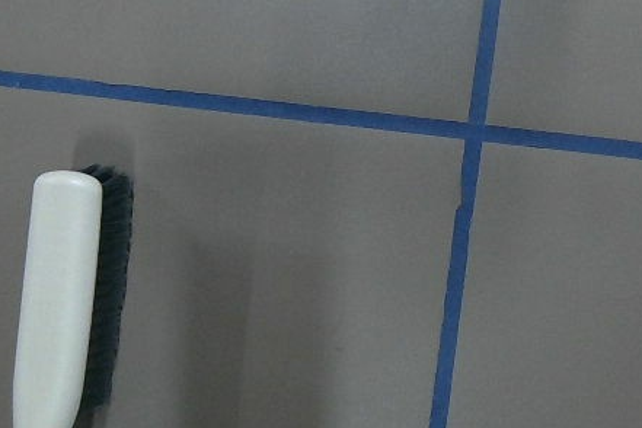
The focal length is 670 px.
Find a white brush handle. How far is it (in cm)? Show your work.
Location: (58, 284)
Opposite edges: (17, 351), (85, 359)
Size in the image = sqrt((85 - 17)^2 + (359 - 351)^2) = 68 px
Physical size: about 3.7 cm
Distance from the camera = focal length * physical size / size in the image = 670 * 3.7 / 68 = 36.5 cm
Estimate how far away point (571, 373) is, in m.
0.387
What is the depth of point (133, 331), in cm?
41.6
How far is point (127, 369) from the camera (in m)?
0.415
